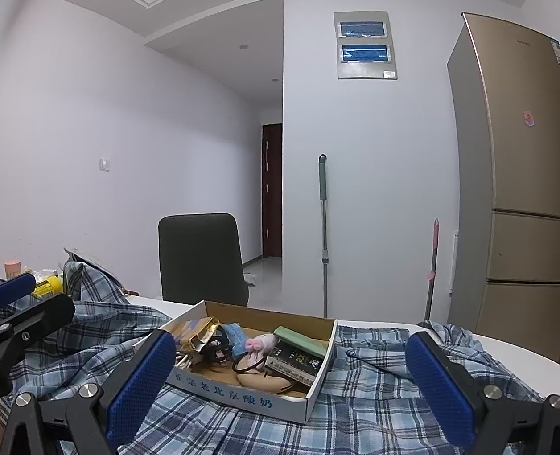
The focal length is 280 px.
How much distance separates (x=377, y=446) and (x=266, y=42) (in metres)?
2.832

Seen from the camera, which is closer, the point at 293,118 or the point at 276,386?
the point at 276,386

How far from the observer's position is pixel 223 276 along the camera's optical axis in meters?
1.223

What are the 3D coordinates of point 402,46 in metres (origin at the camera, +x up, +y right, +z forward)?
(1.063, 0.681, 1.204)

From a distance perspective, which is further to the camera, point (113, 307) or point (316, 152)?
point (316, 152)

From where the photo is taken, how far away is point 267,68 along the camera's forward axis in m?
2.813

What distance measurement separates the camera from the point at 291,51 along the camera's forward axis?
142.5cm

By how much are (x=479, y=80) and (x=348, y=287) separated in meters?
1.215

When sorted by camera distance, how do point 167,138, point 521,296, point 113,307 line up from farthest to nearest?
point 167,138, point 521,296, point 113,307

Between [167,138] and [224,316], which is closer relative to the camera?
[224,316]

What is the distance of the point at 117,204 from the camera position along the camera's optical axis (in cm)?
184.6

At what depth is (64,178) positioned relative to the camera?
1371mm

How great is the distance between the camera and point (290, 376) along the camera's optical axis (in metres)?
0.287

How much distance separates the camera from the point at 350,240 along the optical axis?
1423 mm

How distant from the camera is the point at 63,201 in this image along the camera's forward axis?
1372 millimetres

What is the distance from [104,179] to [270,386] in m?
2.005

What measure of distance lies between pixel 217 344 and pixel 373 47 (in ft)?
5.348

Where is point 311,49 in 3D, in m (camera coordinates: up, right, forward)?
(1.077, 0.179, 1.385)

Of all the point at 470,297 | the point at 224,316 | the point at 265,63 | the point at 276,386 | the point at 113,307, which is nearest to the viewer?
the point at 276,386

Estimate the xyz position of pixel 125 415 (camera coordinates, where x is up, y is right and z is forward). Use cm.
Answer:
(-5.6, -4.8, 5.9)

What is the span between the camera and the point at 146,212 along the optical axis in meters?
2.160

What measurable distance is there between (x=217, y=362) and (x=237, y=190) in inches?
138.00

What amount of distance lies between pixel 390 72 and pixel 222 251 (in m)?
1.297
